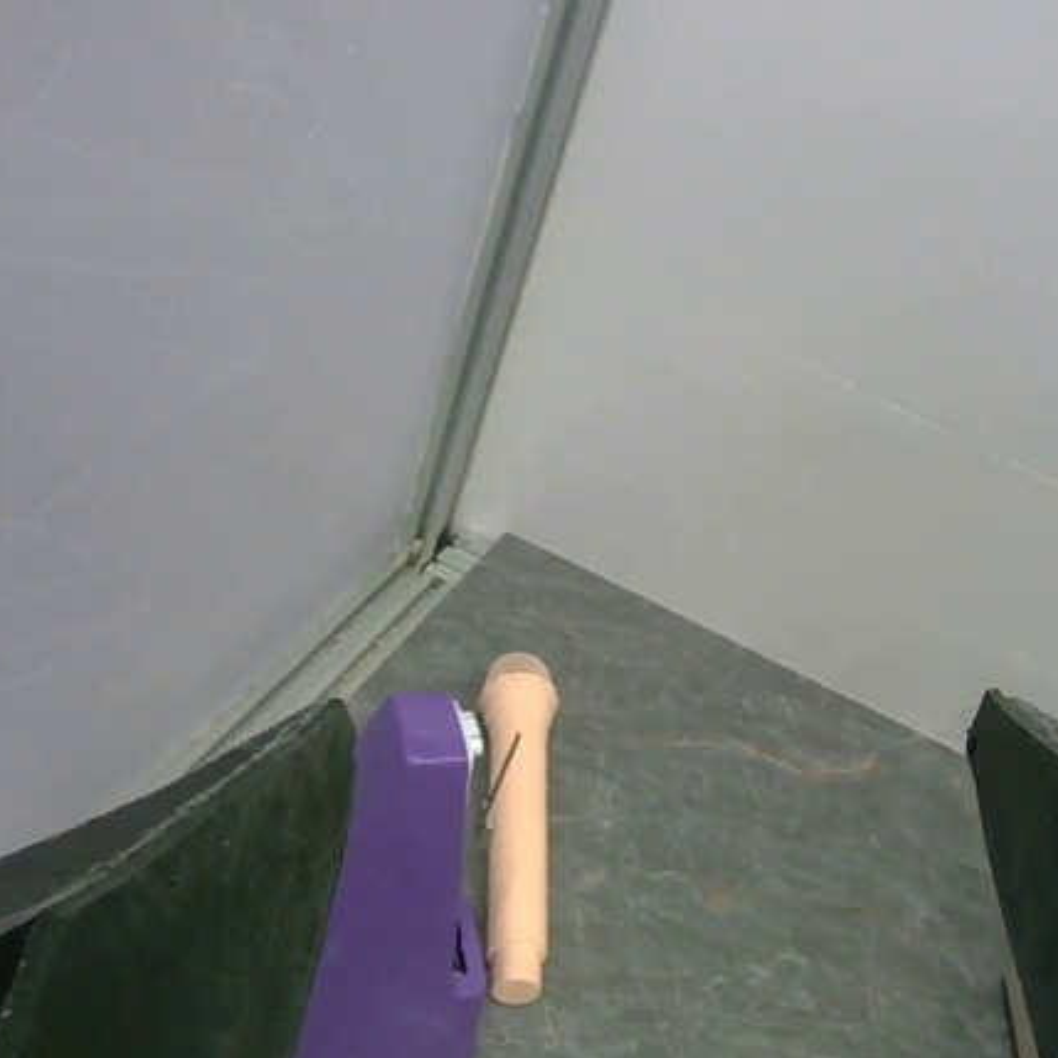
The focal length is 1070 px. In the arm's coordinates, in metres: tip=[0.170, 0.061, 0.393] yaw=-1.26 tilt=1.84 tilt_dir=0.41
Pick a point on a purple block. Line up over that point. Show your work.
Purple block: pixel (403, 903)
Going straight down, the gripper lands: below the picture
Offset right in the picture ≈ -0.015 m
Offset up in the picture ≈ 0.169 m
Picture right, in the arm's axes = (cos(yaw), sin(yaw)) = (cos(-1.26), sin(-1.26)) = (0.306, -0.952)
Picture up, in the arm's axes = (-sin(yaw), cos(yaw)) = (0.952, 0.306)
Move = offset right * picture right + offset up * picture up = -0.015 * (0.306, -0.952) + 0.169 * (0.952, 0.306) = (0.156, 0.066) m
Goal = tip + move = (0.170, 0.061) + (0.156, 0.066) = (0.326, 0.127) m
Distance to move = sqrt(0.156^2 + 0.066^2) = 0.169 m
Lined up to begin with (within 0.02 m)? 0.169 >= 0.02, so no
